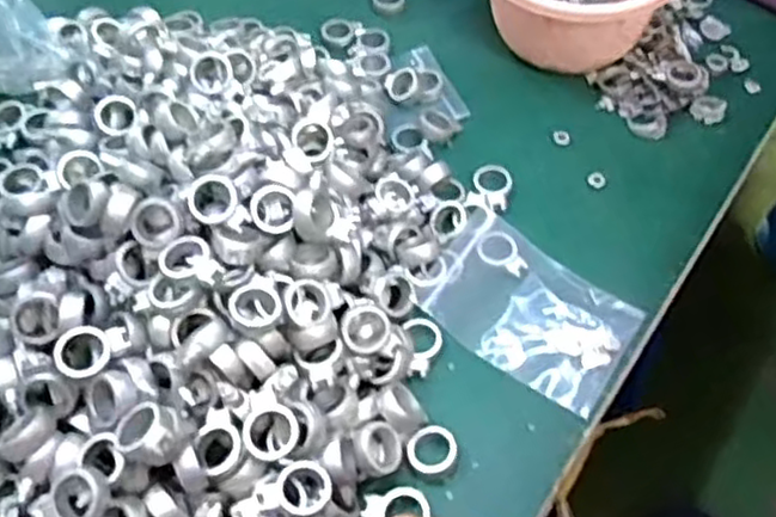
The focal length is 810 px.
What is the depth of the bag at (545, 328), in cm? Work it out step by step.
Opposite edges: (442, 255), (617, 371)
True size: about 12.4 cm
Size in pixels = sqrt((617 - 442)^2 + (371 - 255)^2) = 210 px
Distance from the camera = focal length * true size / size in pixels = 810 * 12.4 / 210 = 47.8 cm
